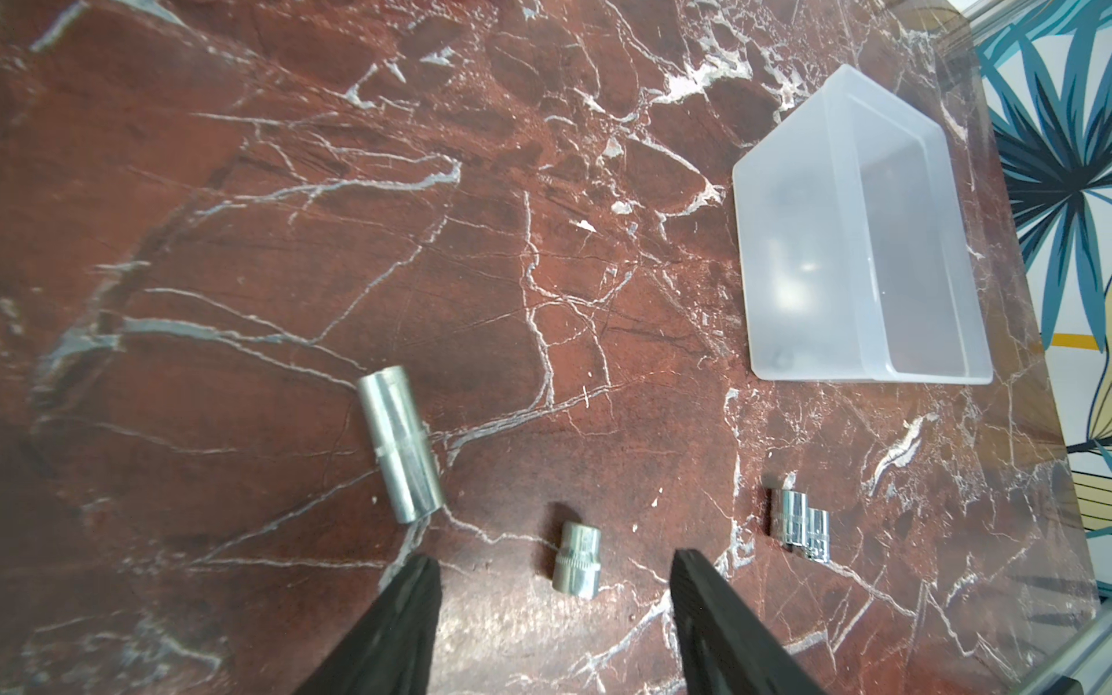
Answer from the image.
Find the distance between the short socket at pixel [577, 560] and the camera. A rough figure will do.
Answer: Roughly 15 centimeters from the viewpoint.
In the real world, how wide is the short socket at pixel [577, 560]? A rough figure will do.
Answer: Best guess: 2 centimeters.
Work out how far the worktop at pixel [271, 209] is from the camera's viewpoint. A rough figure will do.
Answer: The worktop at pixel [271, 209] sits about 14 centimeters away.
